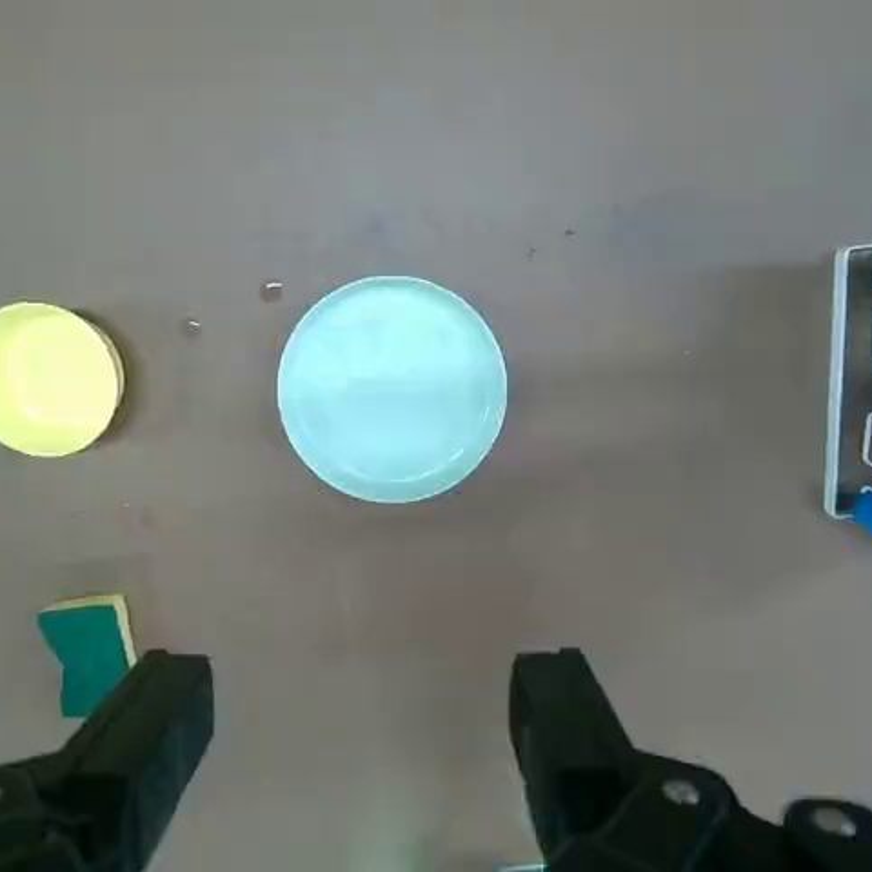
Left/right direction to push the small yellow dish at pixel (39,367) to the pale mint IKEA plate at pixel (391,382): right.
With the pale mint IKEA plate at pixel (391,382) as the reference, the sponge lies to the left in the picture.
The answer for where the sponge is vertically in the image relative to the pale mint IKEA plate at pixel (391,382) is down.
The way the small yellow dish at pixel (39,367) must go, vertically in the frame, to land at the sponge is down.
